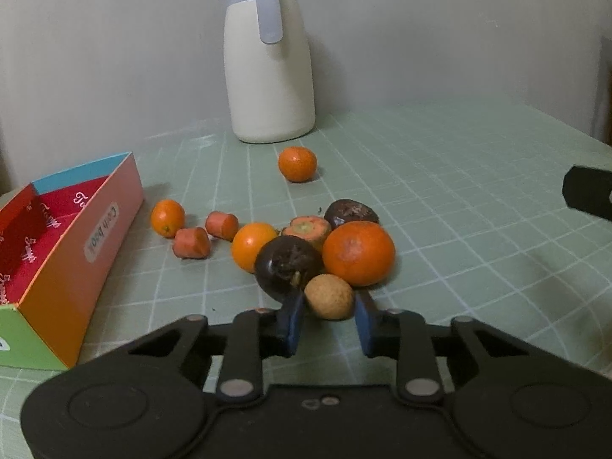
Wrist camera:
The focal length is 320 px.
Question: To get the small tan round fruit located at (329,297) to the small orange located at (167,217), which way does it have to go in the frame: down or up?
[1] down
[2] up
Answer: [2] up

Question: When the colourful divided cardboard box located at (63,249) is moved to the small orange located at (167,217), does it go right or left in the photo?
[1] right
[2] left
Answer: [1] right

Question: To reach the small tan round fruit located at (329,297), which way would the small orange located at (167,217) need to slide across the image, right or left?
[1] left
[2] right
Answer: [2] right

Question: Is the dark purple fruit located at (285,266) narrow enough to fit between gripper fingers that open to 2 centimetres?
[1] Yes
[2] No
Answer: [2] No

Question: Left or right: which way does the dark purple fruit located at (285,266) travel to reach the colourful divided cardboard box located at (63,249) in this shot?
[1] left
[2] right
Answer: [1] left

